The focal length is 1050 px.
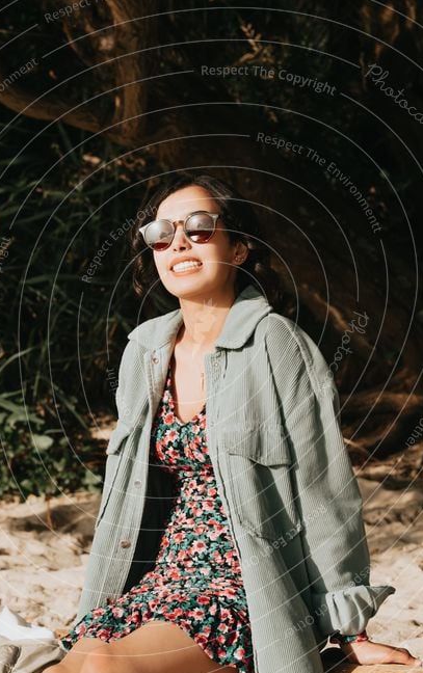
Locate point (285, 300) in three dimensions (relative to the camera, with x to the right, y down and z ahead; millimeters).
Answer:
(409, -198, 5840)

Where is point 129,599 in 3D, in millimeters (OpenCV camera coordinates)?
(-199, 640, 2545)

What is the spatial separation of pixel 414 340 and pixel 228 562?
2851 mm

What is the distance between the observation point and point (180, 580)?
2555mm

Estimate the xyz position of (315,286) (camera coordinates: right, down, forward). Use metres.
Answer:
(0.51, -0.25, 5.13)

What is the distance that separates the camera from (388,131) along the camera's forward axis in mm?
5580

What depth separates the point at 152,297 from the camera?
17.9 ft

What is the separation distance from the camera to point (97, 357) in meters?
5.80

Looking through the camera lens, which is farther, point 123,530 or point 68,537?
point 68,537

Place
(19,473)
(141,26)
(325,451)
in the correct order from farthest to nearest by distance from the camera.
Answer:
(19,473)
(141,26)
(325,451)

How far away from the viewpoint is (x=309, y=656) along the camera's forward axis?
241 cm

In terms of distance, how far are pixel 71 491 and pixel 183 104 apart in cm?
199

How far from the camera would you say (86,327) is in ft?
18.9

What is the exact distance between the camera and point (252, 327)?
2.66m

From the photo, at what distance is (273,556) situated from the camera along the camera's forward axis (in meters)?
2.47

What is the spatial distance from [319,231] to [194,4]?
1.72m

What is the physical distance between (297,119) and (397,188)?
66 cm

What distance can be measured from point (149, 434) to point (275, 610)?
0.58 metres

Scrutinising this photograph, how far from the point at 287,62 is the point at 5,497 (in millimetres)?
2792

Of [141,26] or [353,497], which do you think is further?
[141,26]

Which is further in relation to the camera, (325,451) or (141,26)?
(141,26)

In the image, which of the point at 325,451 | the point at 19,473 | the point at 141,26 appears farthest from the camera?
the point at 19,473

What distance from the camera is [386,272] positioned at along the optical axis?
5.09m
